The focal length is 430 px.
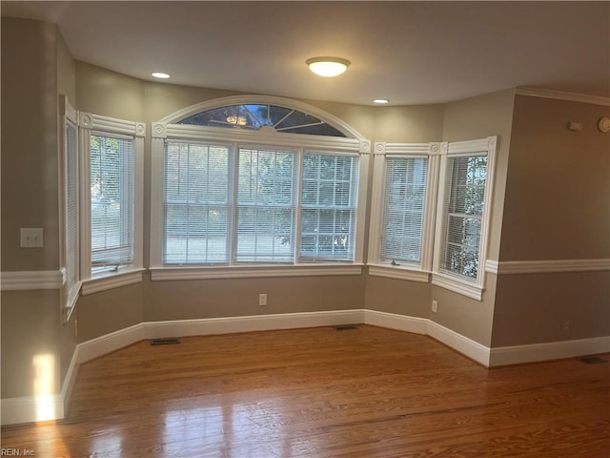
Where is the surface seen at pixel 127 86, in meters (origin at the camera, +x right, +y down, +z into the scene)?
(-1.52, -1.22, 3.64)

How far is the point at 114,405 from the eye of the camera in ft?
9.41

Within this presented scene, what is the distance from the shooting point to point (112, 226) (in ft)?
12.1

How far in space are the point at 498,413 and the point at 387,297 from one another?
72.5 inches

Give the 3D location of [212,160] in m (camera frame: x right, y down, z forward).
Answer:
(-0.89, -0.65, 4.09)

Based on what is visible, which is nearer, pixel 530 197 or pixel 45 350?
pixel 45 350

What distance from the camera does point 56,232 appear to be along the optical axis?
102 inches

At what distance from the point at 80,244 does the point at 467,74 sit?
3238 mm

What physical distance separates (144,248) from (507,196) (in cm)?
325

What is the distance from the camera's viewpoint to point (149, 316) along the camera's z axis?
405cm

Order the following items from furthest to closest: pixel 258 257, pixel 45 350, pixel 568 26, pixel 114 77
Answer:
1. pixel 258 257
2. pixel 114 77
3. pixel 45 350
4. pixel 568 26

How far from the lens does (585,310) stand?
4102 millimetres

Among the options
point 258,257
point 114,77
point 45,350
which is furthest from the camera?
point 258,257

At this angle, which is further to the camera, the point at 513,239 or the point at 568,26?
the point at 513,239

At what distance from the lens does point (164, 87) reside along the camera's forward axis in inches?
152

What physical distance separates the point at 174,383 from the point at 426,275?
8.75ft

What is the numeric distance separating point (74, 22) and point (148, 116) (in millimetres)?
1405

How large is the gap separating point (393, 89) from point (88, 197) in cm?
269

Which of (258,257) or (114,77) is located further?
(258,257)

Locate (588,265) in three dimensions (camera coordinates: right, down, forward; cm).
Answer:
(266, 34, 400)

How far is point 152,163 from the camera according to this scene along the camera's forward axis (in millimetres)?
3873

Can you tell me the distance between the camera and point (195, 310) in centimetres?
420

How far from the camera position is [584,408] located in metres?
3.12
